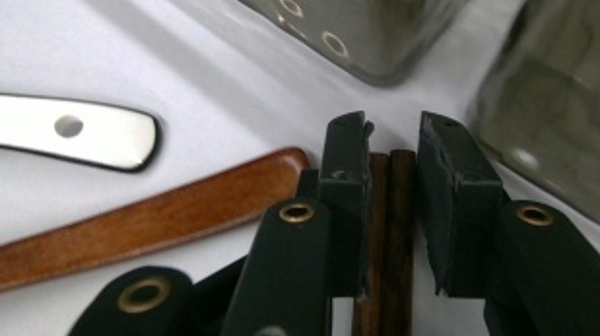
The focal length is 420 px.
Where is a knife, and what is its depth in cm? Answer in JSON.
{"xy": [197, 210], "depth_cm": 10.1}
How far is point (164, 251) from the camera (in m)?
0.104
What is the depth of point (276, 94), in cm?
12.1
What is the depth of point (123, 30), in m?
0.131
